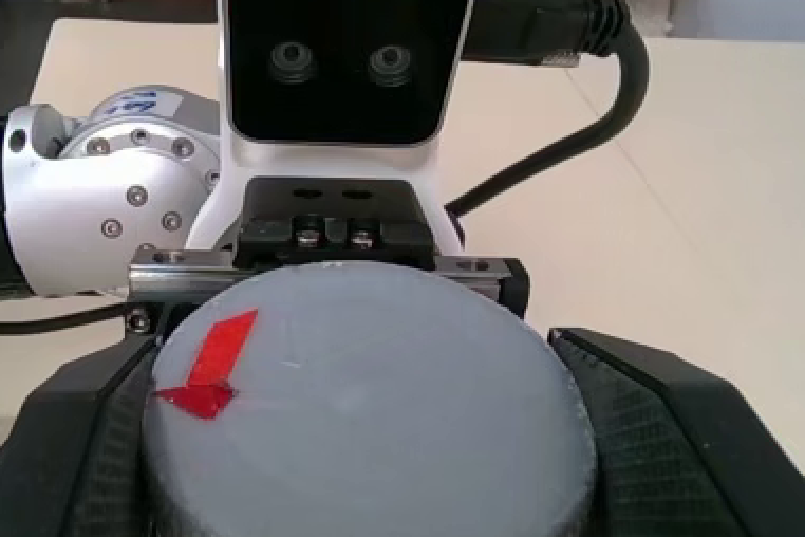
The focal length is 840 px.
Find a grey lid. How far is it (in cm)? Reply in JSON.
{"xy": [381, 497], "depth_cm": 7.8}
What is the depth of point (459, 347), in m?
0.095
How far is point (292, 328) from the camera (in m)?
0.096
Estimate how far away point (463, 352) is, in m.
0.094
